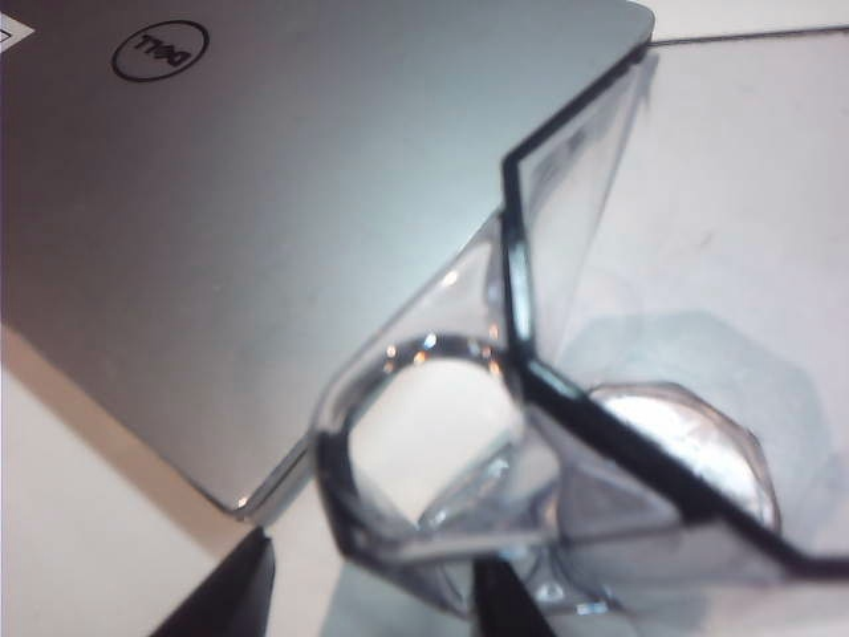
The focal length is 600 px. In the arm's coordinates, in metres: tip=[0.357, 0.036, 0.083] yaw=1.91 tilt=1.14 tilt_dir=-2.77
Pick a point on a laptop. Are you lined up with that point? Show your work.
Laptop: pixel (236, 182)
Where the gripper would land if lowered vertically: (410, 610)
Offset right in the picture: about -0.061 m
Offset up in the picture: about 0.123 m
Picture right, in the arm's axes = (cos(yaw), sin(yaw)) = (cos(1.91), sin(1.91)) = (-0.333, 0.943)
Picture up, in the arm's axes = (-sin(yaw), cos(yaw)) = (-0.943, -0.333)
Move = offset right * picture right + offset up * picture up = -0.061 * (-0.333, 0.943) + 0.123 * (-0.943, -0.333) = (-0.096, -0.098) m
Goal = tip + move = (0.357, 0.036) + (-0.096, -0.098) = (0.261, -0.062) m
Length of the move = sqrt((-0.096)^2 + (-0.098)^2) = 0.137 m
Lined up (within 0.02 m)? 0.137 >= 0.02, so no
